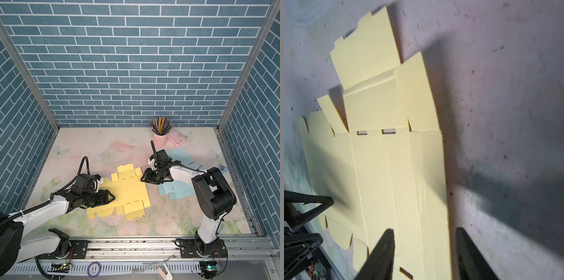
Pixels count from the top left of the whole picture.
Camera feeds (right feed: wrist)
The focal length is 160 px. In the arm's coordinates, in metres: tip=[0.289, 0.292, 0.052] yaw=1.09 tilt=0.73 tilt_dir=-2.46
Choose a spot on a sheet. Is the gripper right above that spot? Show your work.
Sheet: pixel (388, 169)
Spot straight below the gripper: (451, 207)
Error right in the picture ≈ -0.068 m
Error up in the picture ≈ 0.015 m
Picture right, in the arm's axes = (cos(yaw), sin(yaw)) = (cos(1.09), sin(1.09)) = (0.462, 0.887)
Picture up, in the arm's axes = (-sin(yaw), cos(yaw)) = (-0.887, 0.462)
Move = error right × picture right + error up × picture up = -0.068 × (0.462, 0.887) + 0.015 × (-0.887, 0.462) = (-0.045, -0.053) m
New position = tip + move = (0.289, 0.292) + (-0.045, -0.053) = (0.244, 0.239) m
Distance to move = √((-0.045)² + (-0.053)²) = 0.070 m
Lined up (within 0.02 m)? 0.070 ≥ 0.02, so no
